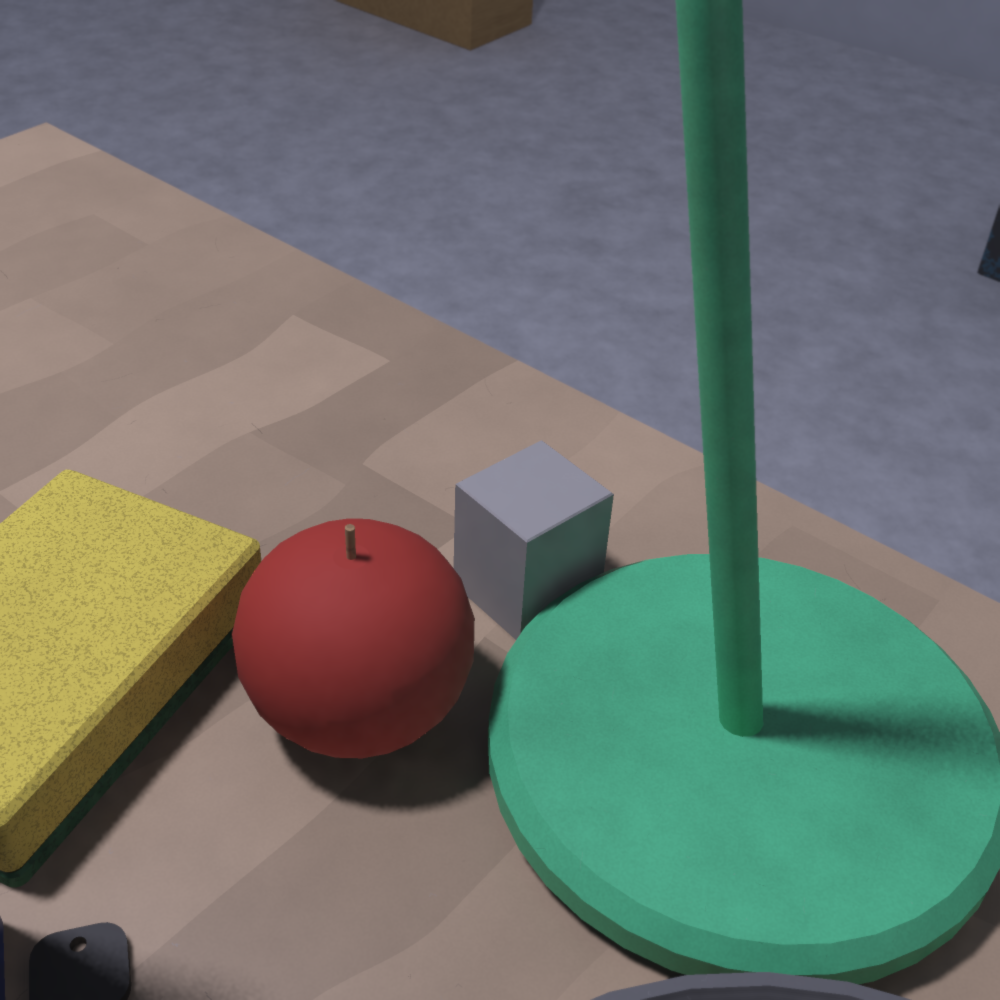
In the actual world, the spot at pixel x=550, y=753 is how far from the block @ x=528, y=533 (inches)?
=> 2.5 inches
Where along the depth axis is the block @ x=528, y=533, counting from the camera (inches)?
=> 14.3 inches
Farther one, the spot at pixel x=326, y=175 or the spot at pixel x=224, y=663?
=> the spot at pixel x=326, y=175
